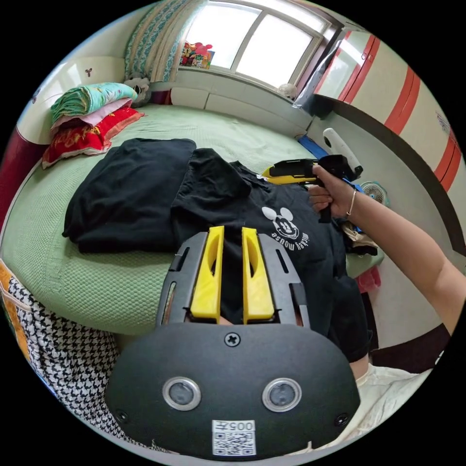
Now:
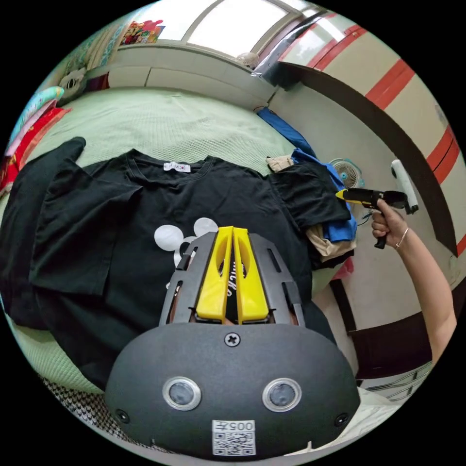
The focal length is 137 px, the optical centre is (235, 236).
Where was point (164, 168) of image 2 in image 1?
[258, 177]
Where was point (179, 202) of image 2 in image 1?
[271, 197]
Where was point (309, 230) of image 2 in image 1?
[343, 225]
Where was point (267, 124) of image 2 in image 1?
[306, 149]
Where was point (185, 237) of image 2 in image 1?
[278, 215]
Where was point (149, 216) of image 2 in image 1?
[258, 200]
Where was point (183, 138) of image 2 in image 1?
[260, 159]
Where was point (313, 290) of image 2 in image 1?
[348, 270]
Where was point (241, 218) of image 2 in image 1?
[304, 213]
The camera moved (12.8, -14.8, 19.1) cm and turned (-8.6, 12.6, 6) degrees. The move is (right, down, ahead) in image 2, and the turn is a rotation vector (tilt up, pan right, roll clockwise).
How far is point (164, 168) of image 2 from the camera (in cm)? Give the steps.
Match in image 1: (258, 177)
Lens distortion: too large to triangulate
Estimated depth: about 28.9 cm
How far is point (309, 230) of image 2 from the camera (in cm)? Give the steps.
Match in image 1: (343, 225)
Lens distortion: too large to triangulate
Estimated depth: about 35.1 cm
